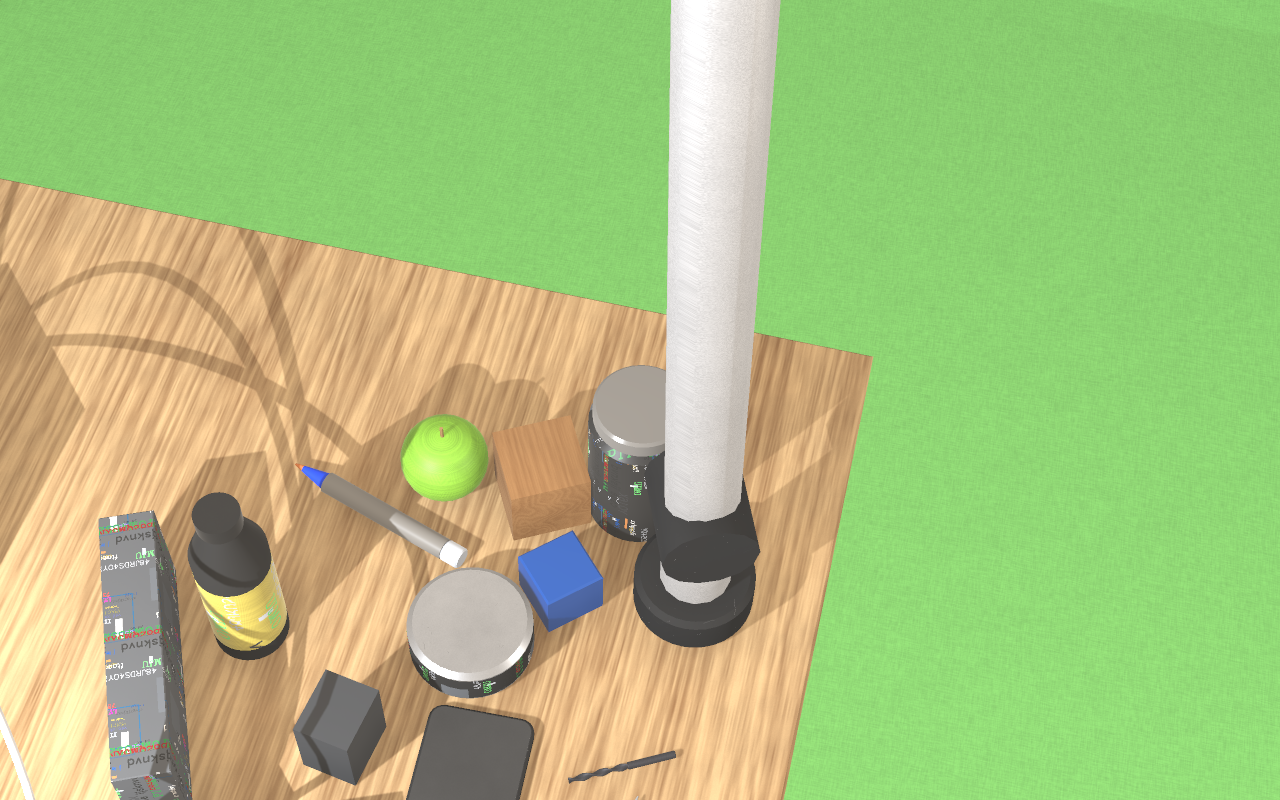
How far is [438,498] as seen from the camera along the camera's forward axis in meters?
1.34

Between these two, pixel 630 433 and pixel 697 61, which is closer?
pixel 697 61

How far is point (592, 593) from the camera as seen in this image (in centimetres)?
130.3

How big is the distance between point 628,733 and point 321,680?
0.678 ft

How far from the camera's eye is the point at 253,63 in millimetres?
2574

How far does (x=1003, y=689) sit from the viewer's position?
2093 millimetres

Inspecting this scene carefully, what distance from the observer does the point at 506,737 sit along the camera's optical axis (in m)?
1.26

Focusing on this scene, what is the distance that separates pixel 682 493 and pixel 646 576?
140 millimetres

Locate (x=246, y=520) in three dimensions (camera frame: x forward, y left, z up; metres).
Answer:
(1.211, 0.249, -0.076)

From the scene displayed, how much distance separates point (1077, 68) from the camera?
2.61 metres

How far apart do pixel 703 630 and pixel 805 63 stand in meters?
1.46

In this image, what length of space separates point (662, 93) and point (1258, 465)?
2.968 feet

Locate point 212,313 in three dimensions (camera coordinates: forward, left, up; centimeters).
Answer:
(145.7, 32.5, 6.6)

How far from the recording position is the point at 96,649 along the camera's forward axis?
1300 mm

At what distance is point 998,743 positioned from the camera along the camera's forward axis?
6.753ft

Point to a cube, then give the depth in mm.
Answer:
[560,580], 1290 mm

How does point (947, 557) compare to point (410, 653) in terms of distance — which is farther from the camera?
point (947, 557)

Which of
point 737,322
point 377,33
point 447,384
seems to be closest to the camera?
point 737,322
